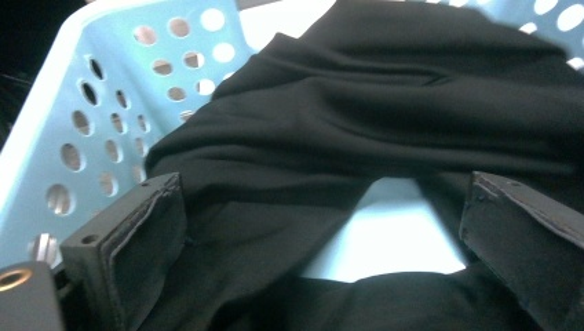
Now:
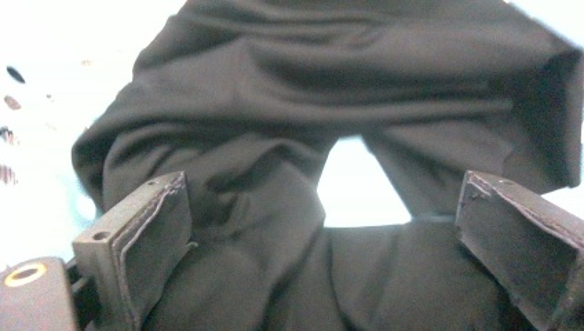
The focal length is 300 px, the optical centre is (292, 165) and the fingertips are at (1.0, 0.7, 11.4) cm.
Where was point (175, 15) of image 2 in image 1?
[256, 55]
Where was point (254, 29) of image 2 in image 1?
[324, 73]
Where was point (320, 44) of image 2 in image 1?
[385, 86]
